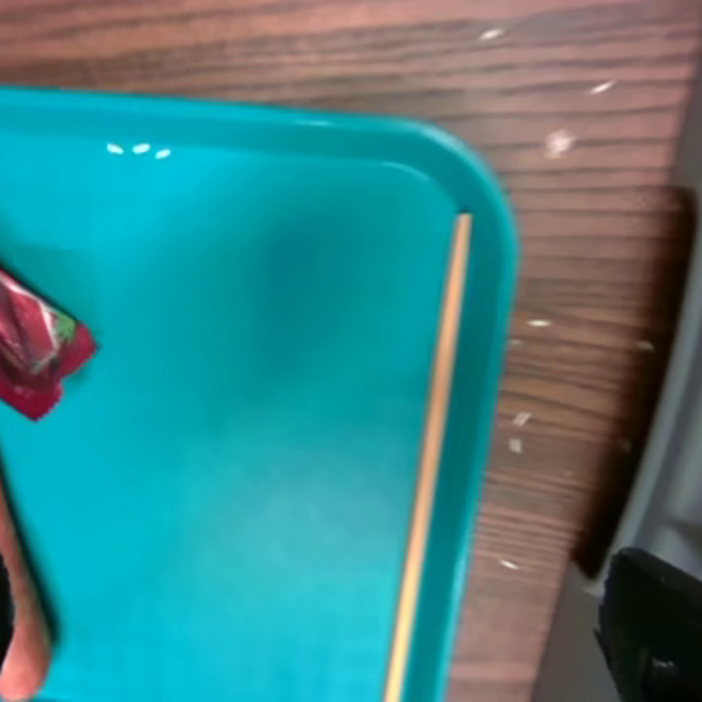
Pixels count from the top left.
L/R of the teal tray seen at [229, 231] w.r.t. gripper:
left
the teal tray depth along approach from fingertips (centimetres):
17
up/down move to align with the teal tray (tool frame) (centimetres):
up by 1
